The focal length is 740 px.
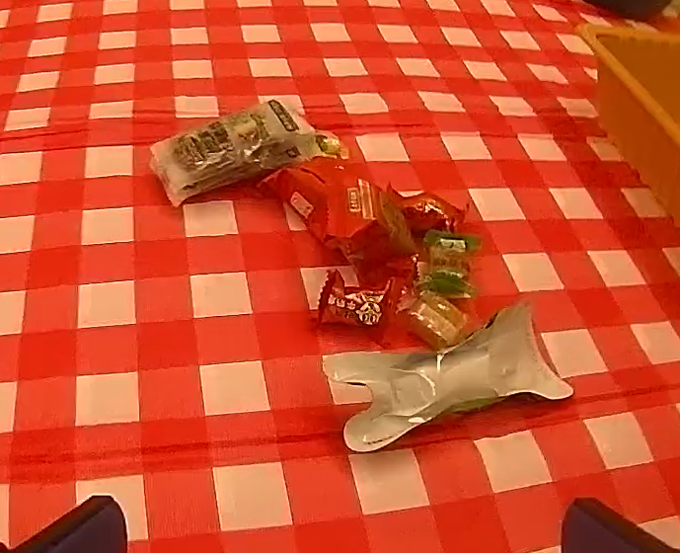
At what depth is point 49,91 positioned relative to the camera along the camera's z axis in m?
0.46

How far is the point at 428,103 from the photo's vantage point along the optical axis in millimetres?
493

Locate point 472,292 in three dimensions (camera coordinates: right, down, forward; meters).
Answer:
(0.065, 0.008, 0.360)

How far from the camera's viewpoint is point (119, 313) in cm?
33.6

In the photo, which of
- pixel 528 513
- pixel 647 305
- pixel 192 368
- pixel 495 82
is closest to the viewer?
pixel 528 513

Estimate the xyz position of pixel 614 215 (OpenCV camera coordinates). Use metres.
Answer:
(0.170, -0.039, 0.435)

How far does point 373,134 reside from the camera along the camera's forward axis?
46.1 centimetres

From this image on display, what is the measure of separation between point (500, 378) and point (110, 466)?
0.554ft

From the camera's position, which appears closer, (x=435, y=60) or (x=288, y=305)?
(x=288, y=305)

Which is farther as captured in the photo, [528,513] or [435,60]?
[435,60]

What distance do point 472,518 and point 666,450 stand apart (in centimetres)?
10.5

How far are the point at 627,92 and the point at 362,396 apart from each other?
0.901ft

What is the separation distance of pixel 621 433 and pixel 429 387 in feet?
0.32

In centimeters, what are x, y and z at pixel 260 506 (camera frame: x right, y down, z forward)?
(-3.1, 8.8, 27.3)

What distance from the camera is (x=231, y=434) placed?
0.970 feet

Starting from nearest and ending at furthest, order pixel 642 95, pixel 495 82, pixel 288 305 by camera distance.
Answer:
pixel 288 305 < pixel 642 95 < pixel 495 82

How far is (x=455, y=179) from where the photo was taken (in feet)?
1.43

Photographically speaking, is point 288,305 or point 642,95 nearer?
point 288,305

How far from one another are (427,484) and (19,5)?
0.52m

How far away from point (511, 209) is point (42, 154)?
279mm

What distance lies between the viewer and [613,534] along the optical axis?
11.6 cm

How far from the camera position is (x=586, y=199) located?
1.451 feet

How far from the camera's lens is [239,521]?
267 mm
